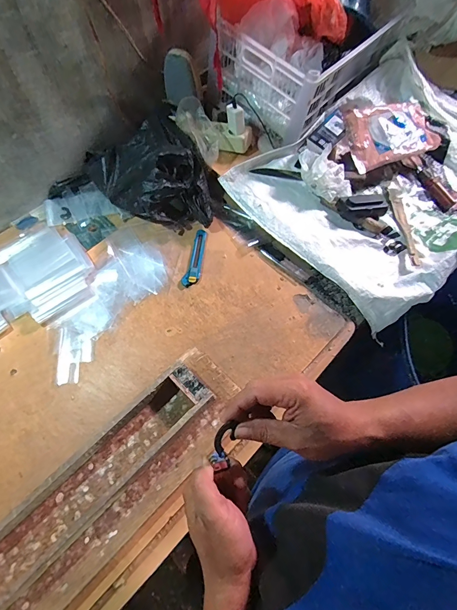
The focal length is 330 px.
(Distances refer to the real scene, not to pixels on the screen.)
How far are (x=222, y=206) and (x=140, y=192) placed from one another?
0.626 ft

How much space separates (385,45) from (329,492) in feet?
3.159

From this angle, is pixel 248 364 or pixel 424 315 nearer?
pixel 248 364

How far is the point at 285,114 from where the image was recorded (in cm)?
72.3

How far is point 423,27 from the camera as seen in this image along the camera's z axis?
927 millimetres

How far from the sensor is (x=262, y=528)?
347mm

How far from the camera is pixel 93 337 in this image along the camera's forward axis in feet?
2.072

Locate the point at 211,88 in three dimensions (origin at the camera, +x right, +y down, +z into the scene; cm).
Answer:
(-4.0, -52.4, 79.8)

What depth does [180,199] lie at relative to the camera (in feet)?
2.424

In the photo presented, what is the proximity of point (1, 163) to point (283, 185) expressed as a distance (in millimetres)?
584

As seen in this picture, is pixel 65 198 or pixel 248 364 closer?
pixel 248 364

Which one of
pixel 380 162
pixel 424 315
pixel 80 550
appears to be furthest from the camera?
pixel 424 315

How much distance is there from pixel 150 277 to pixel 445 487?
58.5 centimetres

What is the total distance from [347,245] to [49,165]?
66.5 cm

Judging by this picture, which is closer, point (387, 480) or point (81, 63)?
point (387, 480)

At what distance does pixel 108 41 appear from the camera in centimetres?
62.6

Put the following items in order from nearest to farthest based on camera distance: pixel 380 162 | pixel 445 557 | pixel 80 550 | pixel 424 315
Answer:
pixel 445 557 < pixel 80 550 < pixel 380 162 < pixel 424 315

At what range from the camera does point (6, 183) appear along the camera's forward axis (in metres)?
0.686

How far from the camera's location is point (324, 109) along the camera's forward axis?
76.2cm

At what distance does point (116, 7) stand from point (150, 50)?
107mm

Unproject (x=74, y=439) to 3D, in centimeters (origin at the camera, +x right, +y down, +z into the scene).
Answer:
(-25.9, 22.6, 55.6)

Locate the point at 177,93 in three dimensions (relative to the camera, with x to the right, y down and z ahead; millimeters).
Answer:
(-120, -492, 766)

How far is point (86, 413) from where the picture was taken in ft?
1.892
